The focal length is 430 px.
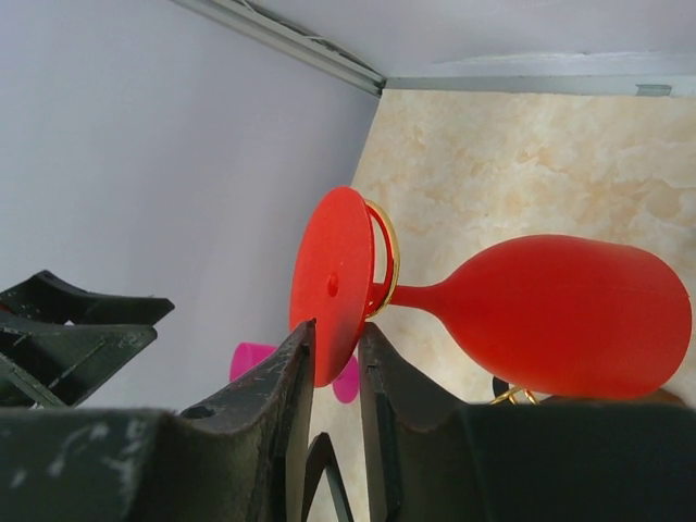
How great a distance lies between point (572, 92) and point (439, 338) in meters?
0.290

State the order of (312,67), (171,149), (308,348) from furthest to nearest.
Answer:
(312,67)
(171,149)
(308,348)

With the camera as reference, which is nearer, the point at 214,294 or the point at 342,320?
the point at 342,320

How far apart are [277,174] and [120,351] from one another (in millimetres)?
462

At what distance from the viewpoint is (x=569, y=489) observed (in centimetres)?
3.0

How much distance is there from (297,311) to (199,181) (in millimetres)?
548

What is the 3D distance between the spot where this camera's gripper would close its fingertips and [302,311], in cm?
3.9

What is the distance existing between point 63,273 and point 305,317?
60.7 centimetres

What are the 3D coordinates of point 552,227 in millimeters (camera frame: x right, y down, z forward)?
(194, -35, 401)

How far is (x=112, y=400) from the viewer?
737 millimetres

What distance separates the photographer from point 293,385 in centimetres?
8.8

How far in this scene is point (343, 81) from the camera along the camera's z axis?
720 mm

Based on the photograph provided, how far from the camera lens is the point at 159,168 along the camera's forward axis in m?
0.639

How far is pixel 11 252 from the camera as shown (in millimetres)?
590

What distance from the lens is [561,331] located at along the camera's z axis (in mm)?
173

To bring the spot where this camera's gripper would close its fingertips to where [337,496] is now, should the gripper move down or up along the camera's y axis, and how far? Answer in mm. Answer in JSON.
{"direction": "down", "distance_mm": 88}

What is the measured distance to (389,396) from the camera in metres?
0.083

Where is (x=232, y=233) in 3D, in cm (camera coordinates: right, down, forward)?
(-19.8, -5.4, 72.7)

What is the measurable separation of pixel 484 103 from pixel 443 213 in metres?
0.137

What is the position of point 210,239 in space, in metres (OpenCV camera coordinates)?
(-0.231, -0.042, 0.715)

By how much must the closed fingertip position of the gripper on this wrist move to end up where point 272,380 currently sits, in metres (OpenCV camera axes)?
(-0.012, 0.005, -0.058)

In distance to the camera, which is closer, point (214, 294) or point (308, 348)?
point (308, 348)

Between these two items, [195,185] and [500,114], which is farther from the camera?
[195,185]

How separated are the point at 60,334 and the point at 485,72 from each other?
51.0cm

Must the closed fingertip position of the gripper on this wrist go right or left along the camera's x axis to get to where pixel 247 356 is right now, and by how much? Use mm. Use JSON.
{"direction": "left", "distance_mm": 127}

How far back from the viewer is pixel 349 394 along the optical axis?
62.2 cm

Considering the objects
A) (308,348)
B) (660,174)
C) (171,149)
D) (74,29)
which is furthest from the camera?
(171,149)
